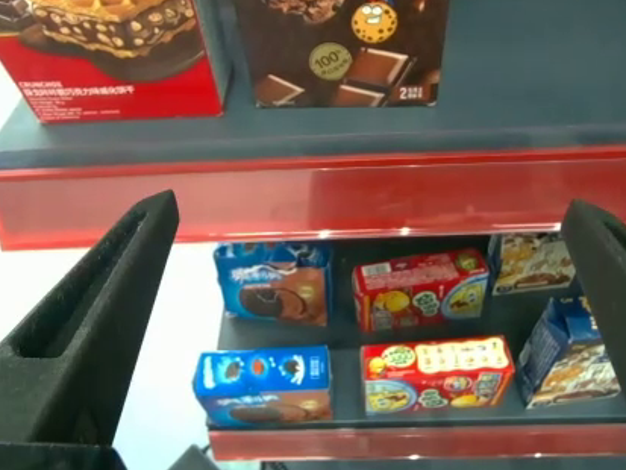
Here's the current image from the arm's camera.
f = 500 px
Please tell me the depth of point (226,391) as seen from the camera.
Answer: ~48 cm.
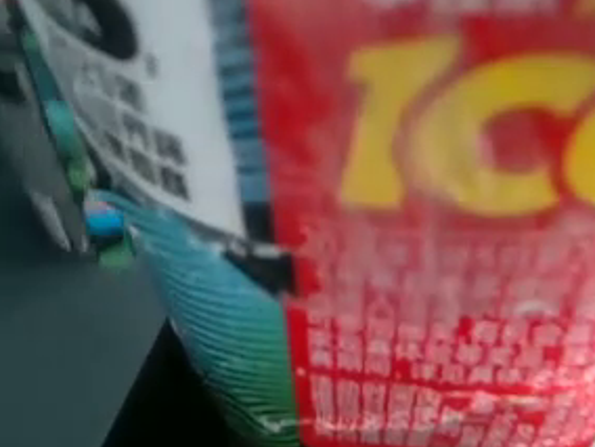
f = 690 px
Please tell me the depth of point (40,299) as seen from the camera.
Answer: ~33 cm.
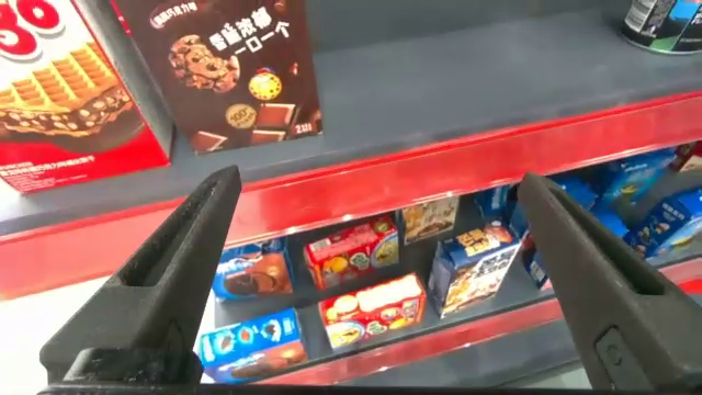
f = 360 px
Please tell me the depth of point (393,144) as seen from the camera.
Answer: ~24 cm.
